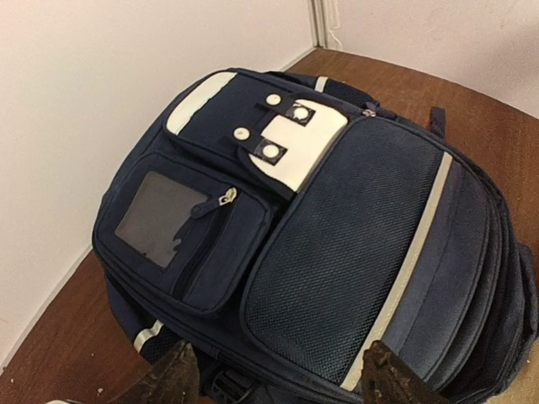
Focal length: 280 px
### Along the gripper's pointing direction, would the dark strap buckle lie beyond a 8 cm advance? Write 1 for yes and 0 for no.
0

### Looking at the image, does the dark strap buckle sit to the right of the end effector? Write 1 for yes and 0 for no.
0

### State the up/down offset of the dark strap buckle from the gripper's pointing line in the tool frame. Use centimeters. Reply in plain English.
The vertical component of the dark strap buckle's offset from the gripper axis, in the wrist image, is 12.8 cm down.

